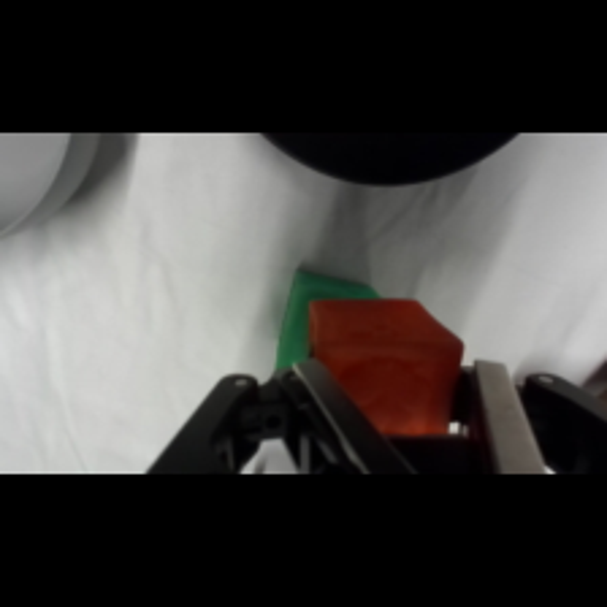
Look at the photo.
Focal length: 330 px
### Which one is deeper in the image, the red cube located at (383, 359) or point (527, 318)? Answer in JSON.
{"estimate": "point (527, 318)"}

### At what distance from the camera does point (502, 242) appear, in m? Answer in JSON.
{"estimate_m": 0.223}

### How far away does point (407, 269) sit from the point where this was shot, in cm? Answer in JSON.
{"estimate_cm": 22.6}

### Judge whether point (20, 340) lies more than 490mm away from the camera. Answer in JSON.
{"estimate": false}

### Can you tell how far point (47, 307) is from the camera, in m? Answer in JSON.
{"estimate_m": 0.226}

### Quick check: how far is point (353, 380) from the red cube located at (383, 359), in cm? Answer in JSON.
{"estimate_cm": 1.3}

